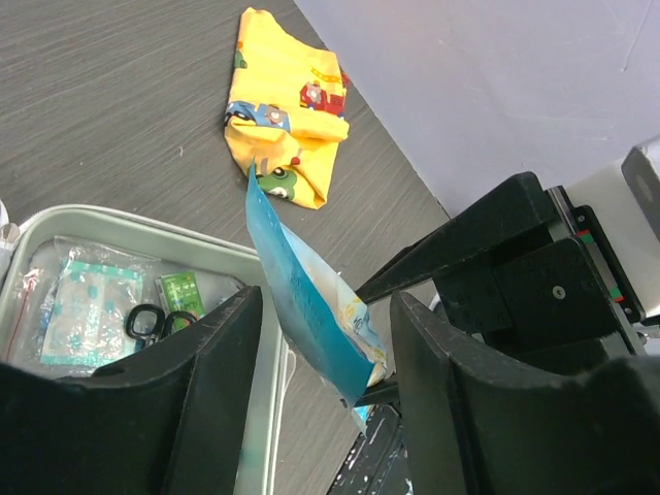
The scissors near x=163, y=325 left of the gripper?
yes
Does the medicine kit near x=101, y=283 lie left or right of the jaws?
left
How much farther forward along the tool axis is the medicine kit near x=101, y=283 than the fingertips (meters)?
0.12
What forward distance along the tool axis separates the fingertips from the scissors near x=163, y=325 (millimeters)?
99
